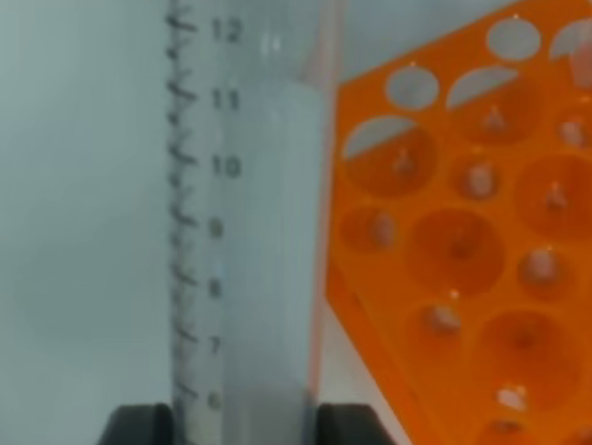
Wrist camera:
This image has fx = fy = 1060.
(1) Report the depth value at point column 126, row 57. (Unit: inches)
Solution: 16.1 in
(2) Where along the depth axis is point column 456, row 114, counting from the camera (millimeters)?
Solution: 355 mm
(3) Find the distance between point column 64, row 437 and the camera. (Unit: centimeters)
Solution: 34.5 cm
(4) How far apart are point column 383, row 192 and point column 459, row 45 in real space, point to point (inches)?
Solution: 2.2 in
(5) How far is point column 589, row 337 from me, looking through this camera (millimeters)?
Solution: 314 mm
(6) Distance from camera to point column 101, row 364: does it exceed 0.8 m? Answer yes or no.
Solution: no
